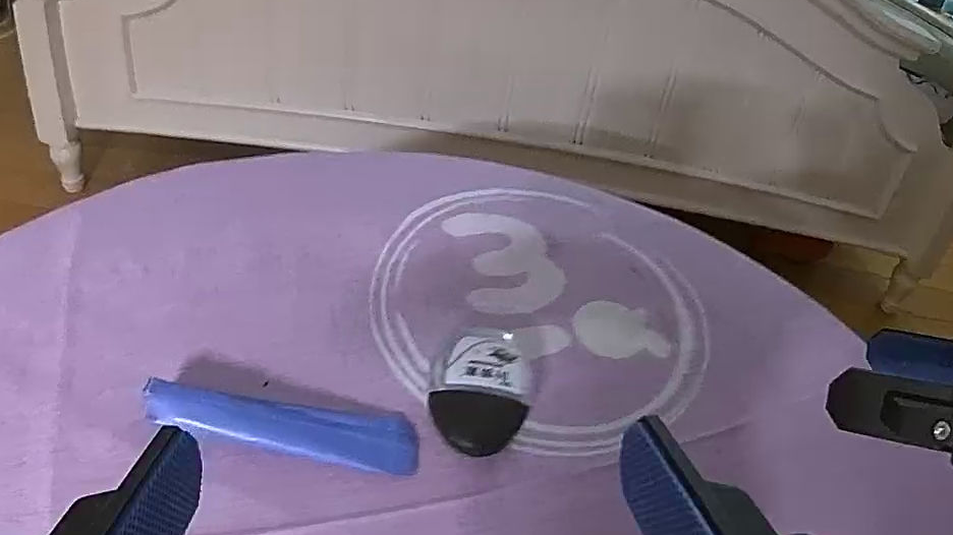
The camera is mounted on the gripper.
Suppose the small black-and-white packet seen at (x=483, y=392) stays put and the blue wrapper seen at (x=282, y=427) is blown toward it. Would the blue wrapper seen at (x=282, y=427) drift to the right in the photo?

yes

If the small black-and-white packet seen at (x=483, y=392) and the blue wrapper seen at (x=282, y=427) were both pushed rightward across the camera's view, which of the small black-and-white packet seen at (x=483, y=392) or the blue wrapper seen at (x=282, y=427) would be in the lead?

the small black-and-white packet

